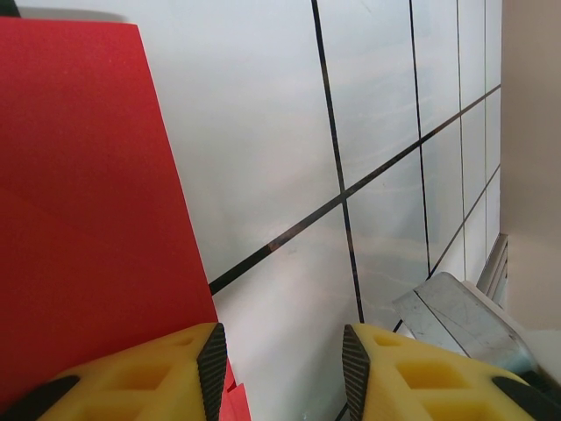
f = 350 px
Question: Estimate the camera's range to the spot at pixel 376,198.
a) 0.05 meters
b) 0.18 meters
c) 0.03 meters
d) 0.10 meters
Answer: b

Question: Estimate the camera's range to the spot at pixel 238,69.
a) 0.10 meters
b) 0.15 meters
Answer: a

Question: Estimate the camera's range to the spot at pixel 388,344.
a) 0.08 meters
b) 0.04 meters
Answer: a

